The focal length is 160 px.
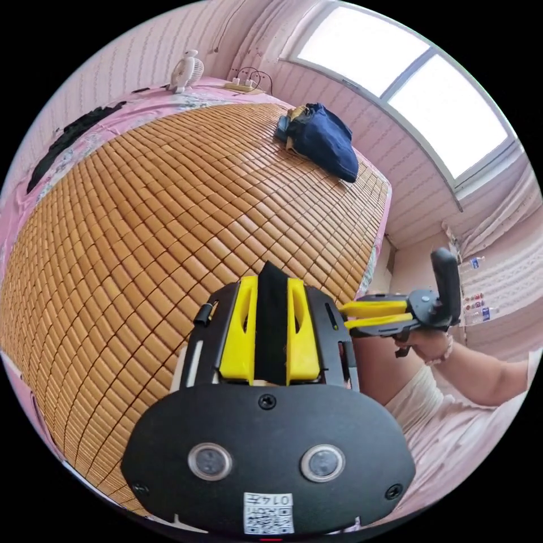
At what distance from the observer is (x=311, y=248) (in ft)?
1.075

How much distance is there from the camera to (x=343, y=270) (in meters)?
0.341

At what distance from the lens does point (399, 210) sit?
4.144 ft

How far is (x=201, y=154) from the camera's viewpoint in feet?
1.022

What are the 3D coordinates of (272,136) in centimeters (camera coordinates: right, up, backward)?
(-0.2, 51.2, -44.4)

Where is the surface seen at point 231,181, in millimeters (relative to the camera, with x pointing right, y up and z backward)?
(-94, 213, -313)

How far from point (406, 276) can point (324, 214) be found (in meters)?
1.445

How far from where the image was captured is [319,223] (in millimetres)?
363

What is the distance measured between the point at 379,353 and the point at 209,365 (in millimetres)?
380

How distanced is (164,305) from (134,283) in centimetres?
6.4

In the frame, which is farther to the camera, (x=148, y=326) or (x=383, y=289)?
(x=383, y=289)

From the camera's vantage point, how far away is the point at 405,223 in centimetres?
130.4

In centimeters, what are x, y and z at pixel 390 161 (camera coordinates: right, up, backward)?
(110.8, 108.8, -100.7)

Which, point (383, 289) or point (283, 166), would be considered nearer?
point (283, 166)

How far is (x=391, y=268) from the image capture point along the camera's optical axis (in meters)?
1.443

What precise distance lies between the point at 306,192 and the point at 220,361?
1.416ft

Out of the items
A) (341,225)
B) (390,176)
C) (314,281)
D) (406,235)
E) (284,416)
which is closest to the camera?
(284,416)

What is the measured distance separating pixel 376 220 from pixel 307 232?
354mm

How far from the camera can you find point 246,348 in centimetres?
7.0

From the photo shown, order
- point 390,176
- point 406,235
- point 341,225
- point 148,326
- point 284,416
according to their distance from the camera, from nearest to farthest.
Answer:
point 284,416, point 148,326, point 341,225, point 390,176, point 406,235

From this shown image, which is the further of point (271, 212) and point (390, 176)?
point (390, 176)

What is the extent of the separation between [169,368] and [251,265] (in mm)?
209

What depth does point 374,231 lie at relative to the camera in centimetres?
45.2
